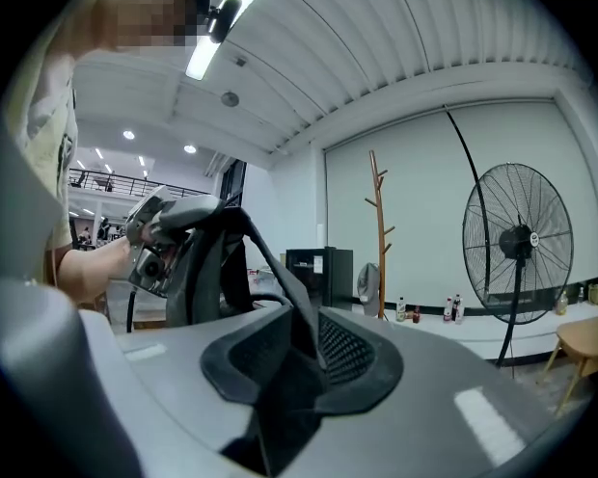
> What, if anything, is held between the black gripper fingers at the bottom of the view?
A dark strap seems to touch them.
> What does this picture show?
A fisheye view of a bright indoor room with a large black fan, a wooden stand with pegs, bottles along a low white ledge, and a person at the left beside some grey equipment.
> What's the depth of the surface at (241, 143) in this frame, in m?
I'd estimate 2.31 m.
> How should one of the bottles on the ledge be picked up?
Grip it gently around the middle and keep it upright as you lift.
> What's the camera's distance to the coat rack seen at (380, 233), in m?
I'd say 0.79 m.
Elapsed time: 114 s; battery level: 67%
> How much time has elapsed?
114 s
